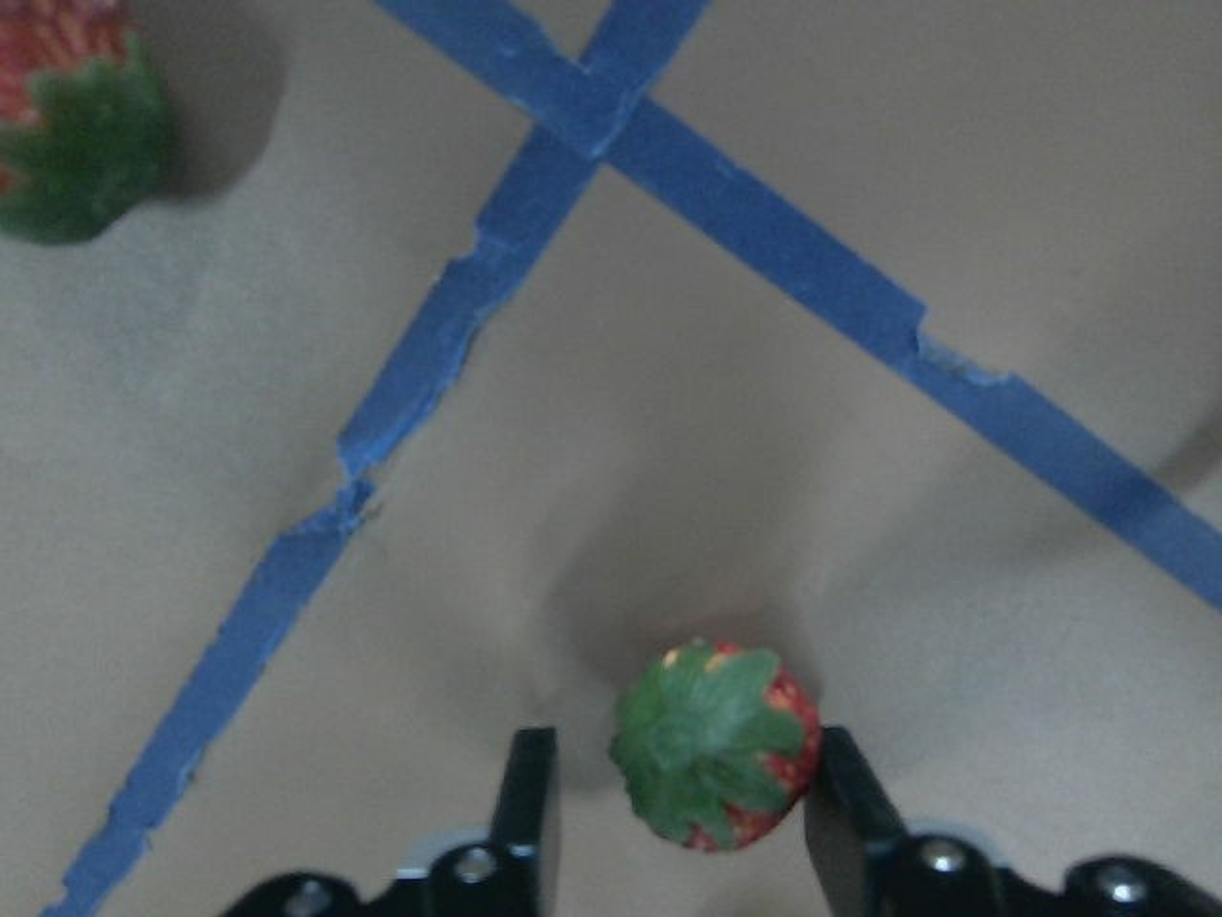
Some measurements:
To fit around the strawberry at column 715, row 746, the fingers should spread 2.9 cm.
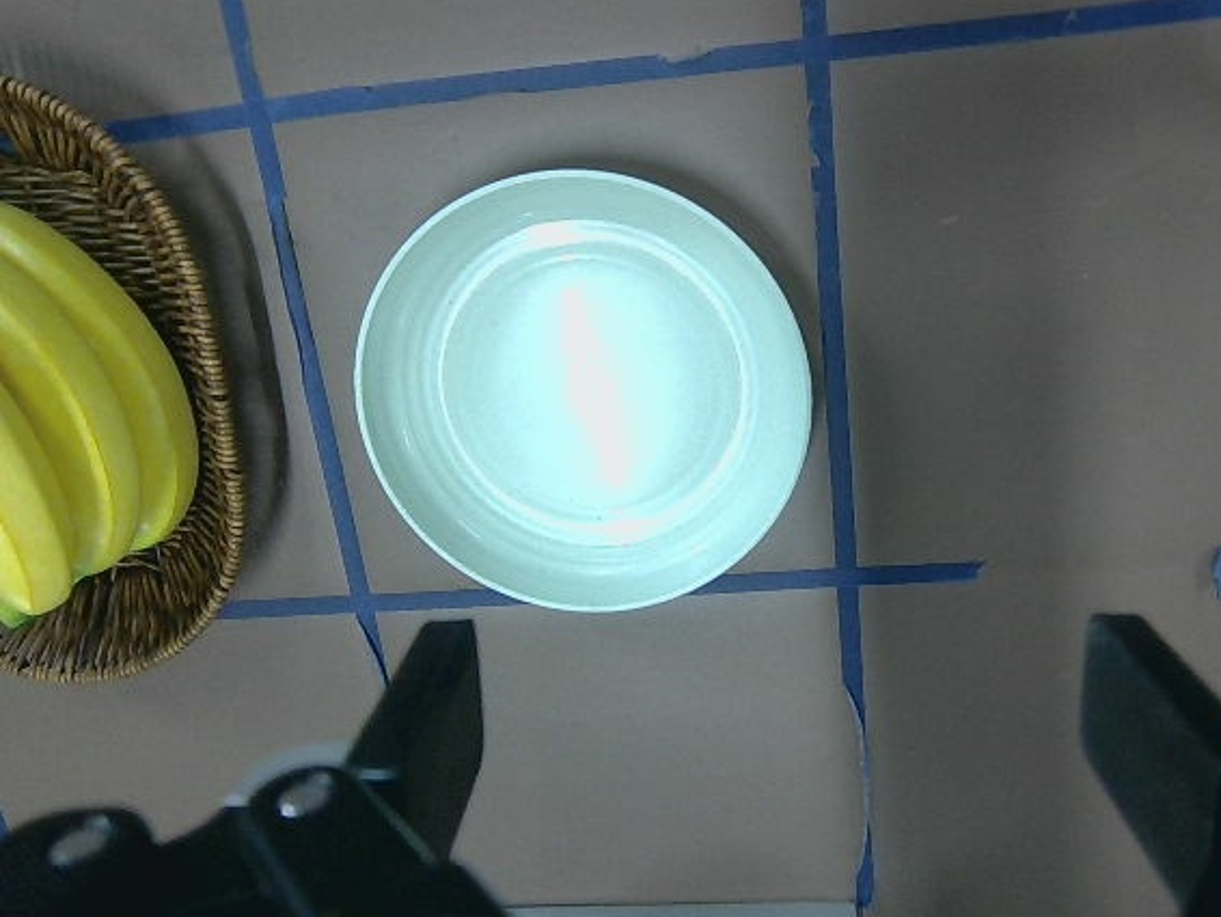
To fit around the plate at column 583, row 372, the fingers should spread 19.6 cm.
